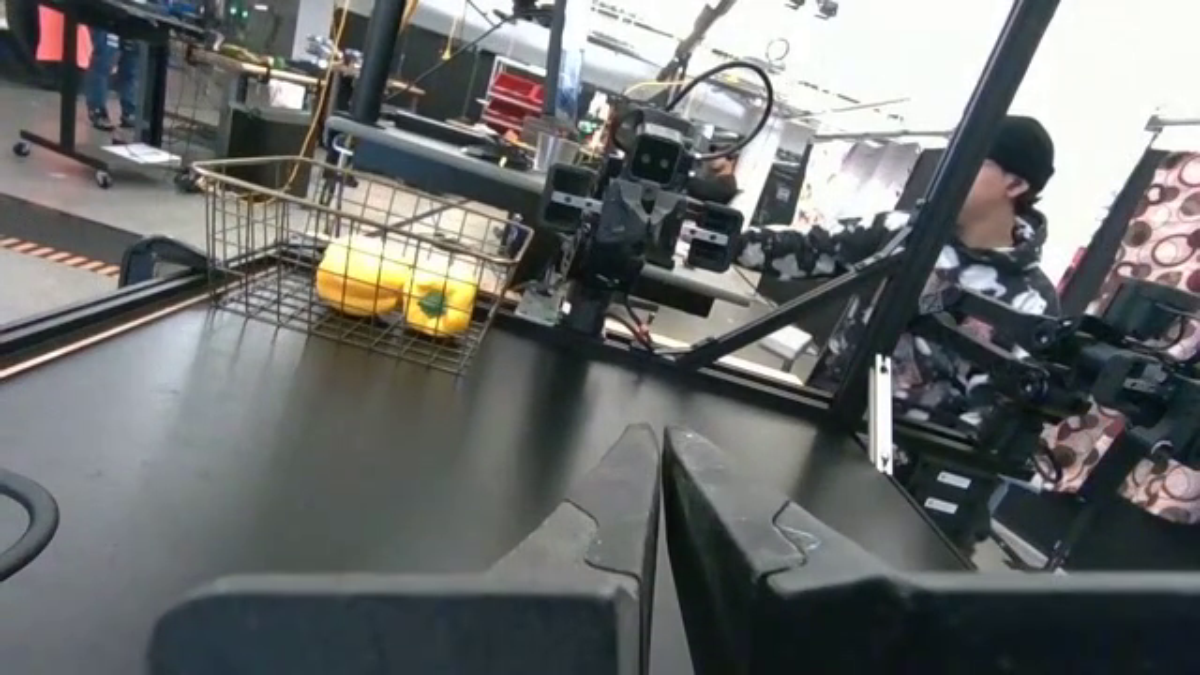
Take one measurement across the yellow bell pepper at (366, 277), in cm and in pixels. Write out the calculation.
True size ≈ 8.2 cm
Endpoints: (322, 263), (404, 290)
Apparent size = √((404 − 322)² + (290 − 263)²) = 86 px
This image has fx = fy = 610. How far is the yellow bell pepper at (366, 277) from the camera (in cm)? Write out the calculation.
Distance from the camera = focal length × true size / apparent size = 610 × 8.2 / 86 = 58.2 cm
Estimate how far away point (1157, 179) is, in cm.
251.1
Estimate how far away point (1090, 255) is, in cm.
266.1
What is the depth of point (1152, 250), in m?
2.415
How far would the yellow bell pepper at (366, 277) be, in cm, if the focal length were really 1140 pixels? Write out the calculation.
Distance from the camera = focal length × true size / apparent size = 1140 × 8.2 / 86 = 108.7 cm
